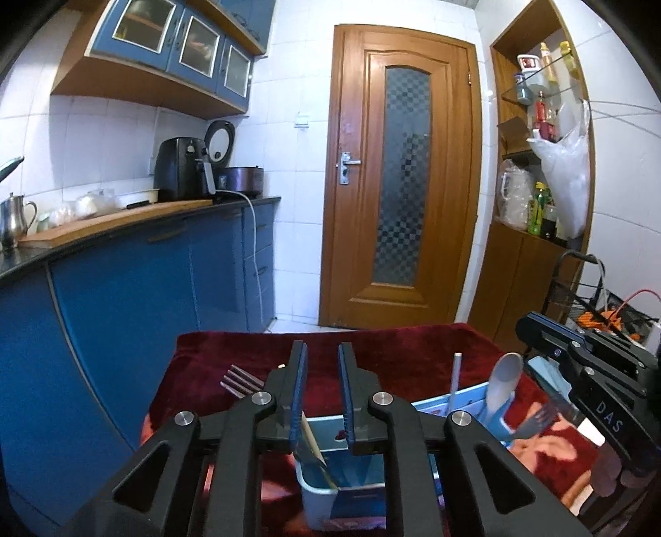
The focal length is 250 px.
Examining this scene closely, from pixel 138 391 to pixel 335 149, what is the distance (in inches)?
53.31

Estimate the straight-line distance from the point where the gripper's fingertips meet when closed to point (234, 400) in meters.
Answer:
0.224

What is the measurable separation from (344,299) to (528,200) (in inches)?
45.59

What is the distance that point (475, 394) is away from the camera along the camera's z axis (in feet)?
0.607

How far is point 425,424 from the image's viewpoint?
0.068 m

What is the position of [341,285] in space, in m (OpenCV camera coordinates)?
(0.095, 0.015, 1.483)

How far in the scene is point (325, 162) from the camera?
1280mm

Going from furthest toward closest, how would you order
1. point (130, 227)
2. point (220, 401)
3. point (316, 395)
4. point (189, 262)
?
point (189, 262) > point (130, 227) > point (316, 395) > point (220, 401)

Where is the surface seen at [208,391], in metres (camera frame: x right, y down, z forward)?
(-0.155, 0.144, 0.292)

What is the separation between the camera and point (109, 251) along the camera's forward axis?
1.332 feet

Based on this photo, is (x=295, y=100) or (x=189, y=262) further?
(x=295, y=100)

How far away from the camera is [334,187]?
1.300 m

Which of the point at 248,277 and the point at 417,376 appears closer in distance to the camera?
the point at 417,376

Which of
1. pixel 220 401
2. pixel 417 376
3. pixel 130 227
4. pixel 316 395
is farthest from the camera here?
pixel 130 227

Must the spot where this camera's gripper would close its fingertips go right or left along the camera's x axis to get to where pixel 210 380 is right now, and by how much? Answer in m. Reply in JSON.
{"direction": "left", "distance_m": 0.159}

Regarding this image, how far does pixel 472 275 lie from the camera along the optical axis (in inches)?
52.20

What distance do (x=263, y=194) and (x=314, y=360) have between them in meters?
1.239

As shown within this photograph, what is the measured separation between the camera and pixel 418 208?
1278 mm

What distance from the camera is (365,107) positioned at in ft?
3.650

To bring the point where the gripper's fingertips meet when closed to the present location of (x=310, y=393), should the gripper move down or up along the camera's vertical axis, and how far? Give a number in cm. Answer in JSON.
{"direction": "down", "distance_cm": 11.1}

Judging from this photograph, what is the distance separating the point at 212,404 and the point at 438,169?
55.18 inches

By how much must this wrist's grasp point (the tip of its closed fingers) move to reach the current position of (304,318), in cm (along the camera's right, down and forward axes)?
(-13.1, 19.6, 150.9)

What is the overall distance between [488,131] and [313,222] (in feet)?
3.854

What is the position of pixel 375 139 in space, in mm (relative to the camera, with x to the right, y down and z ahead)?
(267, -752, 1173)

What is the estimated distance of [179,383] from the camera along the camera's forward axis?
0.296m

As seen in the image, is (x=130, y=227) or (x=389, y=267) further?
(x=389, y=267)

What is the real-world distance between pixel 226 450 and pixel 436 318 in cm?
159.0
